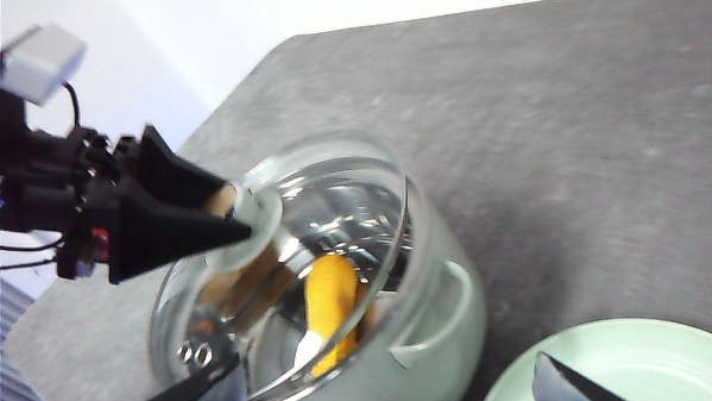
Question: After mirroring the image top-to-bottom, is the plate at <666, 374> on the right or left side?
Answer: right

Question: In top-left-origin pixel coordinates, would checking whether the y of the steamer at <416, 373> exceeds the y of the corn at <331, 301> return true?
Answer: yes

